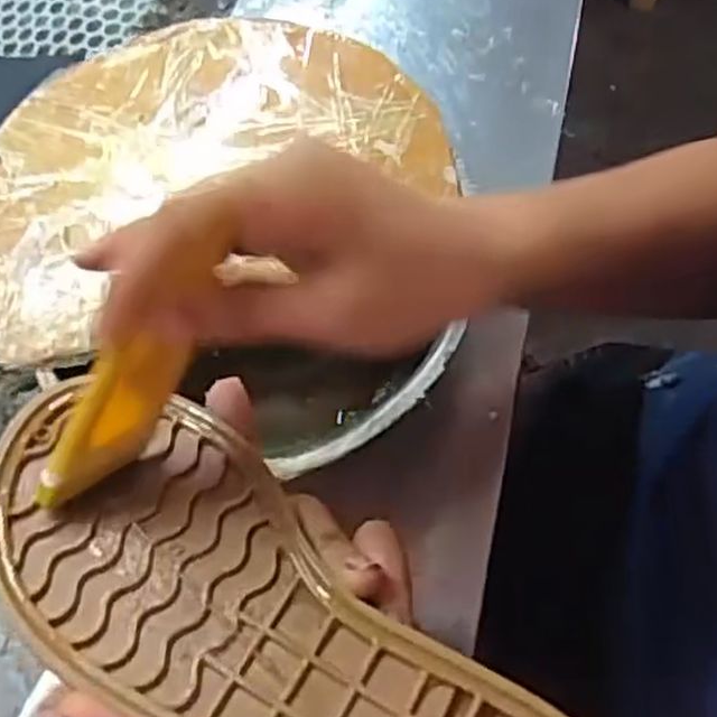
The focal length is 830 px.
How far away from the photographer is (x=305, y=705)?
0.263 metres

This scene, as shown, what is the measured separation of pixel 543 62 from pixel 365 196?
31.3cm

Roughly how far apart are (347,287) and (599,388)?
1.200 ft

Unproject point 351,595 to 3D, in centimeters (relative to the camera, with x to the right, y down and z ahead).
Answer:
(-0.1, 7.1, 27.4)

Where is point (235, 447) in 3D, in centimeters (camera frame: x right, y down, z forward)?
(-4.3, 3.0, 31.5)

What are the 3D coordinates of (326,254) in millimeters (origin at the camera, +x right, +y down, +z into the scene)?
(-9, -31, 245)

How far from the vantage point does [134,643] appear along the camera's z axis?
278 mm

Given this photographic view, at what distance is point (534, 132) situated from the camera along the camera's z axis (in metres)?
0.494

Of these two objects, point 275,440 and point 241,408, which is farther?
point 275,440

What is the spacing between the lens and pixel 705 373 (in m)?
0.554

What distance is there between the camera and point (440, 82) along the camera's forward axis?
0.516 meters

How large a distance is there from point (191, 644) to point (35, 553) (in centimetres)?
6.3

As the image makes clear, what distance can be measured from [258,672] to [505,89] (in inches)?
14.70

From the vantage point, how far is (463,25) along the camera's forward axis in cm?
53.1

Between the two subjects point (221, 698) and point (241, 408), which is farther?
point (241, 408)

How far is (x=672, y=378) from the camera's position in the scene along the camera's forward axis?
0.559 meters

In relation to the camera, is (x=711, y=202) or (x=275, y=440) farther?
(x=275, y=440)

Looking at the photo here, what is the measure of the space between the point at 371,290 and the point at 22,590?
0.481 ft

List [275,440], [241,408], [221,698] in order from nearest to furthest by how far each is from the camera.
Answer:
[221,698]
[241,408]
[275,440]

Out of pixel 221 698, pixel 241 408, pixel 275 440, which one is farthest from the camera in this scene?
pixel 275 440

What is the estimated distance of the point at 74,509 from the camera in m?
0.306

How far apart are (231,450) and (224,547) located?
3.5 cm

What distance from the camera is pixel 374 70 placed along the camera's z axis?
436mm
